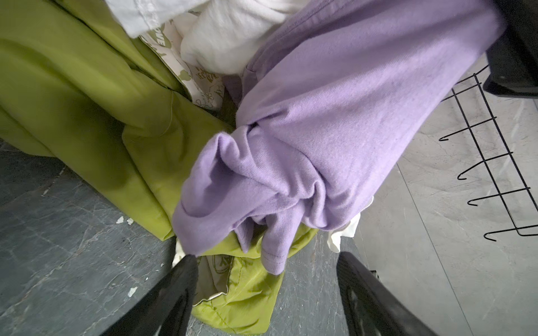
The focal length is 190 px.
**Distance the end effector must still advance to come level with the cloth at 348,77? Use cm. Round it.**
About 4 centimeters

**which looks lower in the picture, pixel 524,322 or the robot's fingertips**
Pixel 524,322

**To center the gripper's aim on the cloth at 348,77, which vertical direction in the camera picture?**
Up

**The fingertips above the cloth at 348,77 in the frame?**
No

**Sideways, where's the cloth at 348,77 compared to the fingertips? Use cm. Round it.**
Right: 4 centimeters

